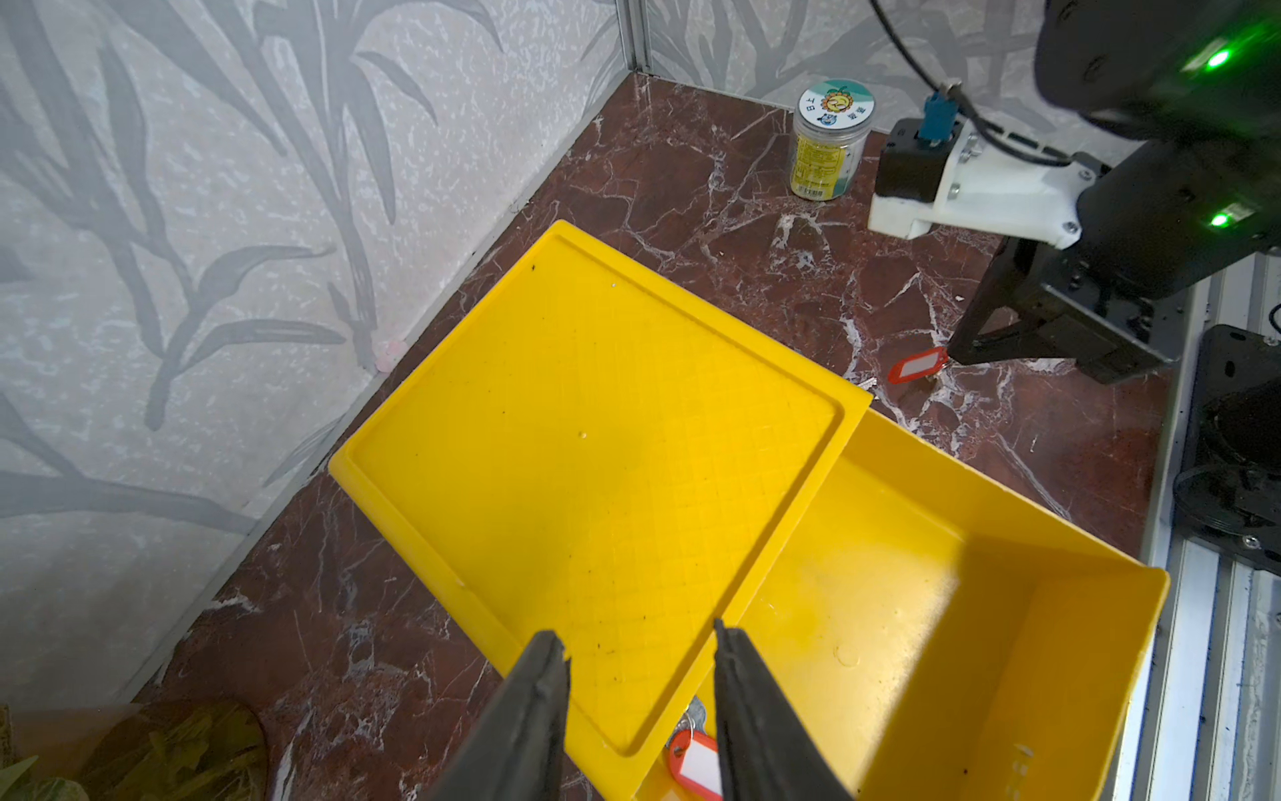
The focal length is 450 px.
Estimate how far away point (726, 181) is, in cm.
57.8
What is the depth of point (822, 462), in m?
0.195
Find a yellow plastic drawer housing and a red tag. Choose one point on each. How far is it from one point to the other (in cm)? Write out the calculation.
Yellow plastic drawer housing: pixel (589, 468), depth ≈ 21.3 cm
Red tag: pixel (927, 362), depth ≈ 41.9 cm
Difference in the image plane ≈ 30.0 cm
Depth difference = 41.9 − 21.3 = 20.6 cm
Distance = √(difference in the image plane² + depth difference²) = √(30.0² + 20.6²) = 36.4 cm
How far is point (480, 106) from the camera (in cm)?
54.6
